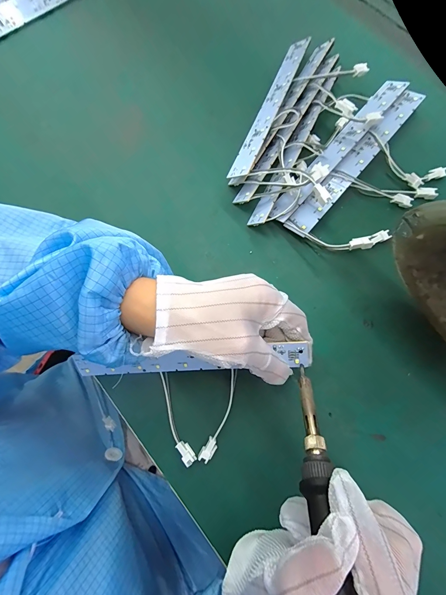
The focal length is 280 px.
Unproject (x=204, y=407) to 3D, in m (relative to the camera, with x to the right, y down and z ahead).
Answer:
(-0.015, 0.093, 0.241)

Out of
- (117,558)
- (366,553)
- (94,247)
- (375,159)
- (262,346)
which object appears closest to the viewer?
(366,553)

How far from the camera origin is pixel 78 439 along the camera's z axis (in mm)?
320

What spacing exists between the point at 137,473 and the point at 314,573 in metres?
0.286

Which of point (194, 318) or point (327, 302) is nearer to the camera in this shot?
point (194, 318)

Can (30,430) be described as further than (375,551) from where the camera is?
Yes

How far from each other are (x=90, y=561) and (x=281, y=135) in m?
0.406

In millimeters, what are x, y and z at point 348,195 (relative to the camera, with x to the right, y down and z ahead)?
(125, -101, 282)

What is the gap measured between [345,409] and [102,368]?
21.4cm

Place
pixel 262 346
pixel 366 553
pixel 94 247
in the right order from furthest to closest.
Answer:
pixel 262 346
pixel 94 247
pixel 366 553

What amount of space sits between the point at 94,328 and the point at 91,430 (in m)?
0.249

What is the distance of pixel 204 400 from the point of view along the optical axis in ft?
0.793

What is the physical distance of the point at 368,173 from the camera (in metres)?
0.279

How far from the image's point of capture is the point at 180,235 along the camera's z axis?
27.6 cm

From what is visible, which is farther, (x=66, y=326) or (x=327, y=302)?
(x=327, y=302)

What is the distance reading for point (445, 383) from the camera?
0.808ft

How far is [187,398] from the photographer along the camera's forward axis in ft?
0.804

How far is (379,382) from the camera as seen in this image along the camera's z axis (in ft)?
0.796

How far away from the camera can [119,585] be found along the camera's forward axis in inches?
8.65

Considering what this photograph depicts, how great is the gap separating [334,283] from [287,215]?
0.256 ft

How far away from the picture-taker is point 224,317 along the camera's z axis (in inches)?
7.19

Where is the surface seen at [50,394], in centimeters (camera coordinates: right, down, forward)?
(-23.1, 12.9, 38.0)

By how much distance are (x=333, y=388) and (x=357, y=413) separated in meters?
0.028
